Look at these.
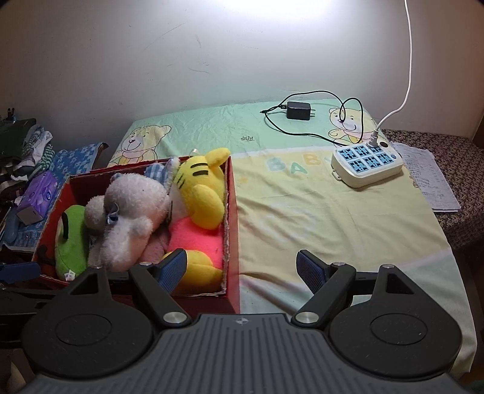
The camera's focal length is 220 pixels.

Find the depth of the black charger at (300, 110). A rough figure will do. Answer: About 0.57 m.
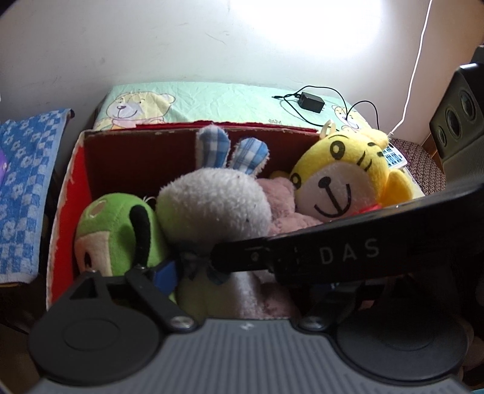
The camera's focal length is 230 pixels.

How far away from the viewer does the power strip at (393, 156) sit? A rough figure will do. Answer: About 0.48 m.
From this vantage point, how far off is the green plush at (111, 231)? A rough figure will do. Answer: About 0.11 m.
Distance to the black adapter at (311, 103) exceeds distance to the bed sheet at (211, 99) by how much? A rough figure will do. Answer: About 0.08 m.
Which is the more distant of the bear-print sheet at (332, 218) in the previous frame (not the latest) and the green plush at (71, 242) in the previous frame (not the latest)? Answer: The bear-print sheet.
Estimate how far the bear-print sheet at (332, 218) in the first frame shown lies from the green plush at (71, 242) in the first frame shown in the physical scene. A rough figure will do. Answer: About 0.42 m.
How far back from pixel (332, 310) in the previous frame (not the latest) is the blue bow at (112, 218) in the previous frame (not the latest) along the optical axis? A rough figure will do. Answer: About 0.15 m.
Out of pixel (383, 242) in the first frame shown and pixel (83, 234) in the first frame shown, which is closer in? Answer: Pixel (83, 234) in the first frame shown.
